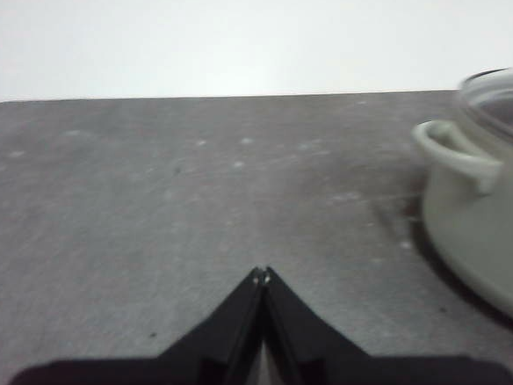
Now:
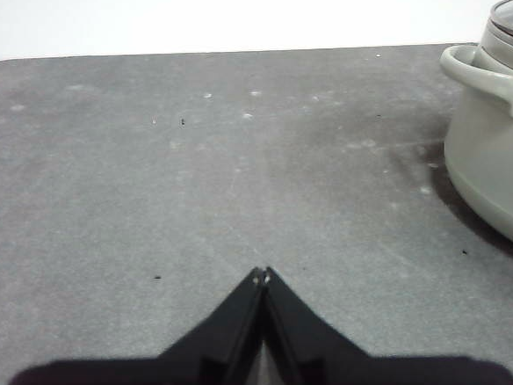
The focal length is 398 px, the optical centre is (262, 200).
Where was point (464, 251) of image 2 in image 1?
[442, 309]
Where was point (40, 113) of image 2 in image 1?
[39, 160]
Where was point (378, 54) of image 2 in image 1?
[363, 101]
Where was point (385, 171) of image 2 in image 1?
[369, 225]
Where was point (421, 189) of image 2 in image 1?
[402, 244]
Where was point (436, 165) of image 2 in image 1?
[416, 219]
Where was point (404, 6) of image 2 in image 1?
[387, 57]
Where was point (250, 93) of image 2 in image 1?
[242, 141]
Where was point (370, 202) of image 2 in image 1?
[354, 257]
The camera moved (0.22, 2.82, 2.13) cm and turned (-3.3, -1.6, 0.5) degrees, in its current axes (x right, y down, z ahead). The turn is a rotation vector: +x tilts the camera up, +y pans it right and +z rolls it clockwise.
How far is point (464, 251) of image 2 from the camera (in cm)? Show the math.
In image 1: (442, 309)
Lens distortion: small
With the camera's turn undone = (442, 309) rotated by (3.3, 1.6, -0.5) degrees = (454, 284)
Parallax in y = 284 - 251 = 33 px
Pixels from centre = 284 - 200 = 84 px
Depth = (focal length · move down - pixels from centre · move ahead) / parallax = (398 · 2.82 - 84 · 2.13) / 33 = (1122.36 - 178.92) / 33 = 943.44 / 33 = 28.6 cm
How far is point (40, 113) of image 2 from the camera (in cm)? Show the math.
In image 1: (39, 160)
Lens distortion: small
With the camera's turn undone = (39, 160) rotated by (3.3, 1.6, -0.5) degrees = (51, 139)
Parallax in y = 139 - 113 = 26 px
Pixels from centre = 139 - 200 = -61 px
Depth = (focal length · move down - pixels from centre · move ahead) / parallax = (398 · 2.82 - (-61) · 2.13) / 26 = (1122.36 - (-129.93)) / 26 = 1252.29 / 26 = 48.2 cm
